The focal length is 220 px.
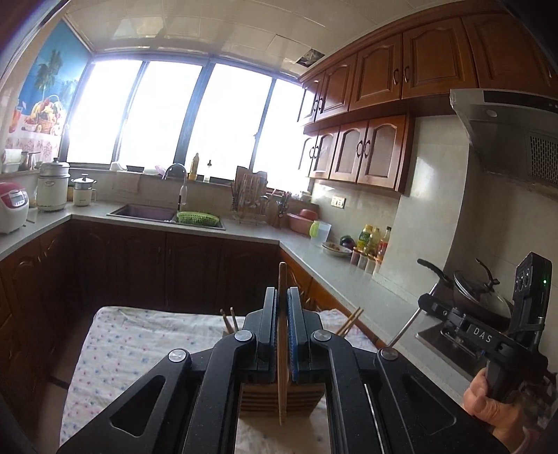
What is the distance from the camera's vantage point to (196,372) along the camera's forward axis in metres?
0.064

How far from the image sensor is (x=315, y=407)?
35.4 centimetres

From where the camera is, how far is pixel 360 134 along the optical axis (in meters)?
1.326

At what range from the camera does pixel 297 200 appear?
2.220 meters

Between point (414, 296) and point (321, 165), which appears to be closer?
point (414, 296)

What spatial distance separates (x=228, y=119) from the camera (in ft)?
6.139

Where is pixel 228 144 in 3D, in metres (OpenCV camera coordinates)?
(-0.521, -0.929, 1.941)

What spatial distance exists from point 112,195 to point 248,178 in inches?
51.45

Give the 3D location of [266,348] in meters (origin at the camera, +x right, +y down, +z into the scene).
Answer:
(-0.006, 0.043, 0.078)

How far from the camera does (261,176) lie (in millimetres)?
1895

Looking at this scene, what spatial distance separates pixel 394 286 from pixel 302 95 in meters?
2.002

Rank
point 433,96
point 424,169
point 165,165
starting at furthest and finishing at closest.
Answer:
point 165,165
point 424,169
point 433,96

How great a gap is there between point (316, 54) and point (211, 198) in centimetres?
162.3

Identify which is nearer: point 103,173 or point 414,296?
point 414,296

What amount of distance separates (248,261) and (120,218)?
0.945 meters

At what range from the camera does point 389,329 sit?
644 millimetres

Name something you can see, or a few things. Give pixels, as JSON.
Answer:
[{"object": "wooden chopstick", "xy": [281, 349]}, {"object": "wooden holder", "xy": [279, 402]}]

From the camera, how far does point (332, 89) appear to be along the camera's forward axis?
4.711 ft
